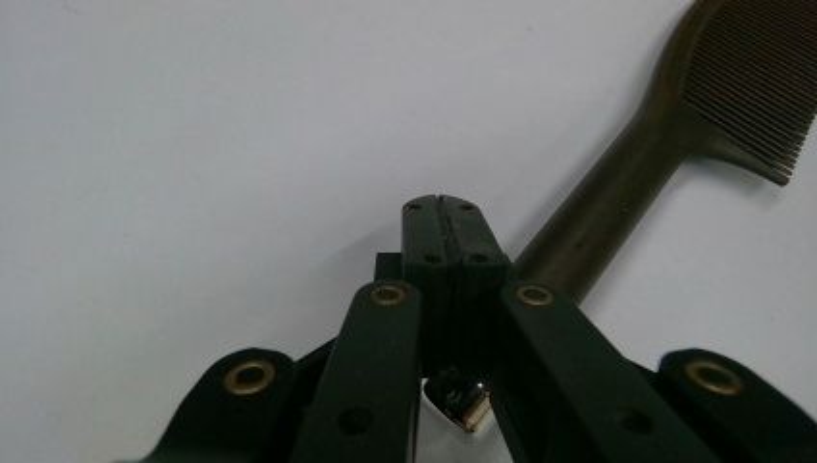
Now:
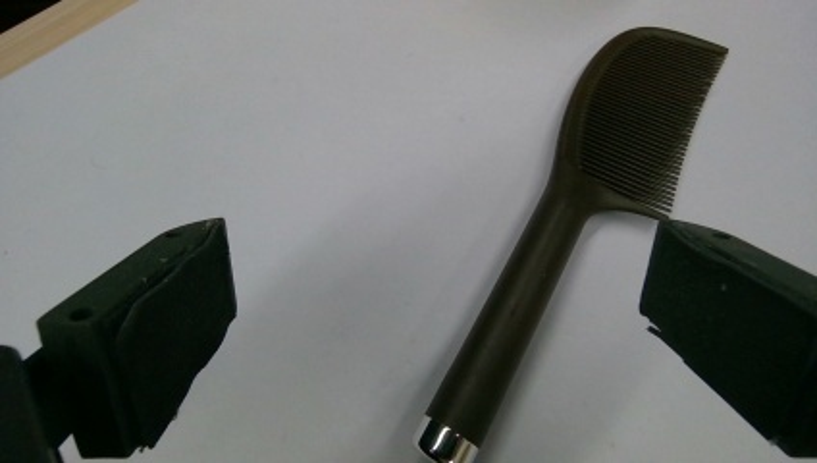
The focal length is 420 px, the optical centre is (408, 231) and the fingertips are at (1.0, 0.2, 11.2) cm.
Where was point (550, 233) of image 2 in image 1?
[637, 167]
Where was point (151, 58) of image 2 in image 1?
out of view
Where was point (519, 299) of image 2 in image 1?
[588, 233]
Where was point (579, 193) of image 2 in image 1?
[677, 128]
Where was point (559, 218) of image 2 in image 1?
[648, 152]
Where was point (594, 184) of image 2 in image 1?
[700, 120]
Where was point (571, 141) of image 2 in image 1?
[675, 67]
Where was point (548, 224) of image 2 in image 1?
[636, 157]
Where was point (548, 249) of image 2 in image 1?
[632, 187]
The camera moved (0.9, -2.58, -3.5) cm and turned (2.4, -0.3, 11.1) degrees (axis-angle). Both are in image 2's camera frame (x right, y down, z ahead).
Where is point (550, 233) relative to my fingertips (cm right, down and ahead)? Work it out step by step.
Match in image 1: (637, 167)
Lens distortion: small
With the camera's turn undone = (637, 167) rotated by (-2.4, 0.3, -11.1) degrees = (623, 142)
Disparity in y = 142 - 233 = -91 px
Pixels from centre = 142 - 231 = -89 px
Depth = (focal length × move down - pixels from centre × move ahead) / disparity = (420 × (-2.58) - (-89) × (-3.5)) / (-91) = (-1083.6 - 311.5) / (-91) = -1395.1 / (-91) = 15.3 cm
Right of the camera = (x - centre x) × depth / focal length = (550 - 408) × 15.3 / 420 = 5.2 cm
Down from the camera = (y - centre y) × depth / focal length = (233 - 231) × 15.3 / 420 = 0.1 cm
From the fingertips = (right, down, depth) - fingertips = (5.2, 0.1, 15.3) - (1.0, 0.2, 11.2) = (4.2, -0.1, 4.1) cm
Between the fingers? no
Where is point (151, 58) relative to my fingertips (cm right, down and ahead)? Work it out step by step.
Match in image 1: out of view, so can't triangulate
Depth by eye ≈ 23.9 cm
Right of the camera ≈ -14.8 cm
Down from the camera ≈ -10.0 cm
From the fingertips = (right, down, depth) - fingertips = (-14.8, -10.0, 23.9) - (1.0, 0.2, 11.2) = (-15.8, -10.2, 12.7) cm
Between the fingers? no
